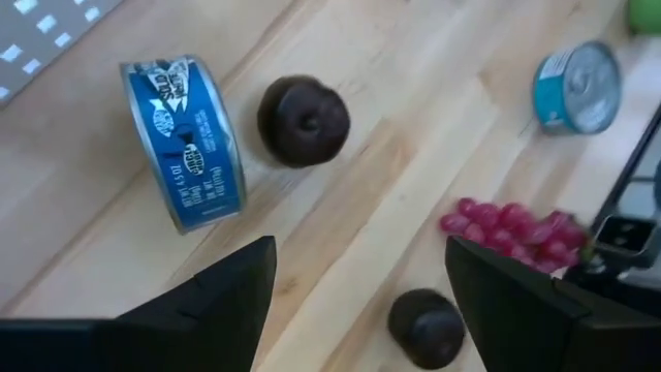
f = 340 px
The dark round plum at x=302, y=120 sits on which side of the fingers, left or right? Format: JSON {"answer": "left"}
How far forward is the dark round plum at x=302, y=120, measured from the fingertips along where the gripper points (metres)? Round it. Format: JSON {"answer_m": 0.09}
